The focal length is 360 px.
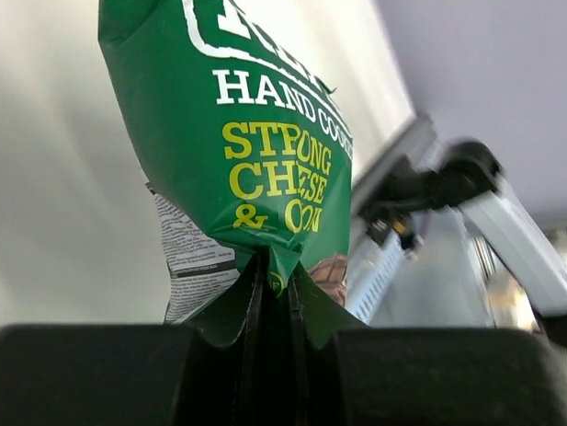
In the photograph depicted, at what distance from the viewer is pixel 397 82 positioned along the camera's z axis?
655 millimetres

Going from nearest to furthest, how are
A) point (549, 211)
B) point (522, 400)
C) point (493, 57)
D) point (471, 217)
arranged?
point (522, 400) < point (471, 217) < point (493, 57) < point (549, 211)

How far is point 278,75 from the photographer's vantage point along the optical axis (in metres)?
0.127

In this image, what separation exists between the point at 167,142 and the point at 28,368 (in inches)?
3.48

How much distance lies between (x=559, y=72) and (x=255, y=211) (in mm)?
754

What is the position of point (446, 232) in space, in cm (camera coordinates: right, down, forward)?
(33.5, 4.0, 73.5)

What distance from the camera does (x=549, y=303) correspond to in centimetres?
47.2

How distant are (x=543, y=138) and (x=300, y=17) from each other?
1.809ft

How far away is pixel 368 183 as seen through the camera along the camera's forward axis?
0.498 m

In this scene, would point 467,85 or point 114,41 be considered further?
point 467,85

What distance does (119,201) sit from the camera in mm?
241

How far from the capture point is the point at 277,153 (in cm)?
11.9

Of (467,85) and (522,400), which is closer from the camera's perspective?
(522,400)

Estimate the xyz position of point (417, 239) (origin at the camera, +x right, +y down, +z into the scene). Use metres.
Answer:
(0.224, 0.044, 0.596)

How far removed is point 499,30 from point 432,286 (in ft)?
1.556

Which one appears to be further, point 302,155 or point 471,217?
point 471,217

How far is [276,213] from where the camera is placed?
0.116 meters

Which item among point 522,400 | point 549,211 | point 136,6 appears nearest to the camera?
point 522,400

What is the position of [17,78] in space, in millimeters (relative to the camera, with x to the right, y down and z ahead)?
(-156, -79, 207)

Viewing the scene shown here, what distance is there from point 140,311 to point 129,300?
0.43 inches

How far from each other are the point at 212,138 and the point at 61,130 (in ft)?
0.538

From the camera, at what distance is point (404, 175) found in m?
0.527

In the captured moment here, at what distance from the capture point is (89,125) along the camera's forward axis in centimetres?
23.4
